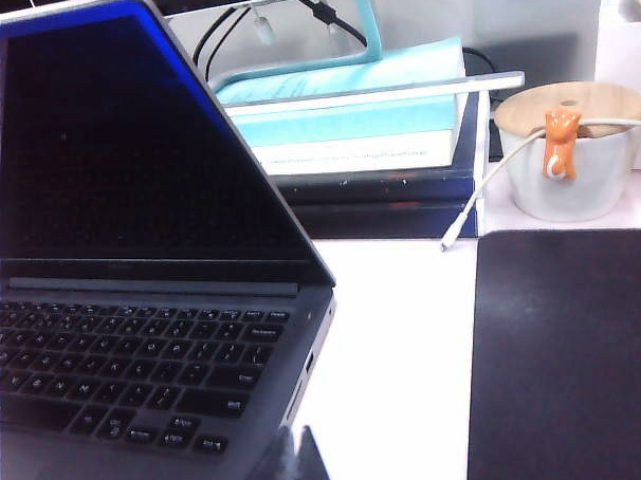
1. The lid at (520, 114) — depth?
A) 35.9 cm
B) 125.7 cm
C) 67.2 cm
A
2. Which way should the end effector shift to line up with the lid at (520, 114), left or right?
A) right
B) left
A
3. How far does the hand have to reach forward to get level with the keyboard deck?
A) 65.7 cm
B) 15.8 cm
C) 32.3 cm
B
4. Right or left: which way to slide the gripper toward the keyboard deck?
A) right
B) left
B
